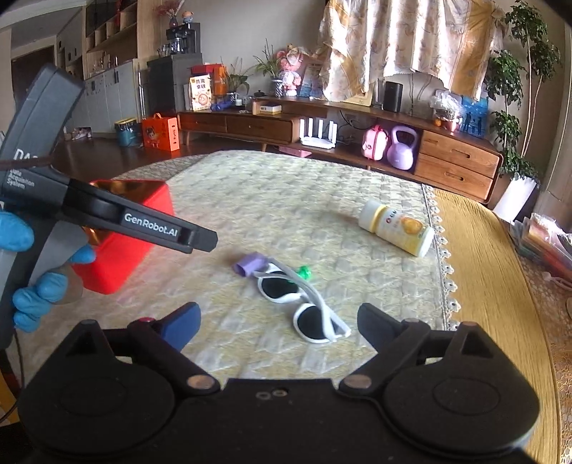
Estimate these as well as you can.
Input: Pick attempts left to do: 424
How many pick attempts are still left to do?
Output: There are 424 pick attempts left to do.
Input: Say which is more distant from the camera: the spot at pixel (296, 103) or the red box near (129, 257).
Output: spot at pixel (296, 103)
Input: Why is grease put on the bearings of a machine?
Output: Grease cuts down friction and wear so the parts turn smoothly.
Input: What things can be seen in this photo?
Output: There is a table with a pale quilted cover, a white and yellow container, a pair of white-framed glasses, a small purple object, a red box, a long low cabinet, a purple kettlebell, a curtain and some plants.
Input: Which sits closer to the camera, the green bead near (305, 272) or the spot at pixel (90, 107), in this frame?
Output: green bead near (305, 272)
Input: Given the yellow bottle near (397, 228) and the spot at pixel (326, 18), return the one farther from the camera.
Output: spot at pixel (326, 18)
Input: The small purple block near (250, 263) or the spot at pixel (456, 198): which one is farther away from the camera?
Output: spot at pixel (456, 198)
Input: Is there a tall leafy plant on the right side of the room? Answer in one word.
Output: Yes
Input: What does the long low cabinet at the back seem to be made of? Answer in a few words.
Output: Brown wood
